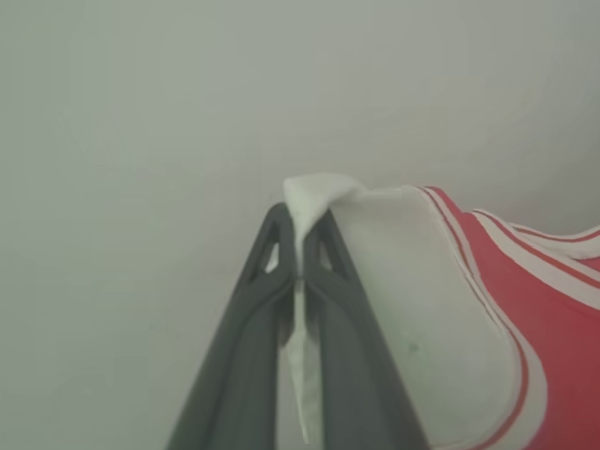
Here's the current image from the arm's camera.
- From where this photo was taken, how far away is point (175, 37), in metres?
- ~0.281m
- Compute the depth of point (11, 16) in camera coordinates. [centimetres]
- ~25.6cm
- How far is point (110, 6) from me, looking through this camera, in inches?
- ~10.5in
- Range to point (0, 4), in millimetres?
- ~252mm
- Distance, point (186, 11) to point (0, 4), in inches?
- ~4.4in
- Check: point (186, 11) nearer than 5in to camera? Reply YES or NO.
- NO
